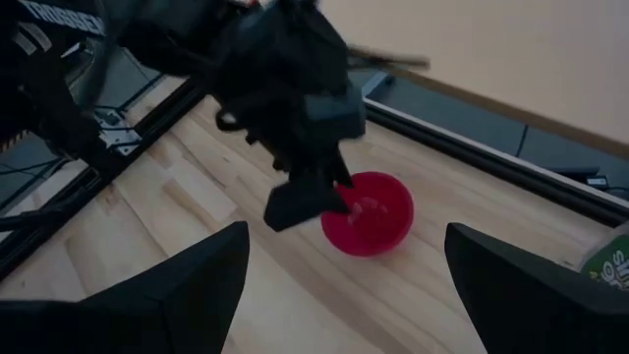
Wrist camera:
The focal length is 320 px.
Teleop check — nudging the hand 10 cm forward, would it still be short of the red bowl located at <366, 231>? True or false?
true
Does the red bowl located at <366, 231> lie left or right of the jaws?
right
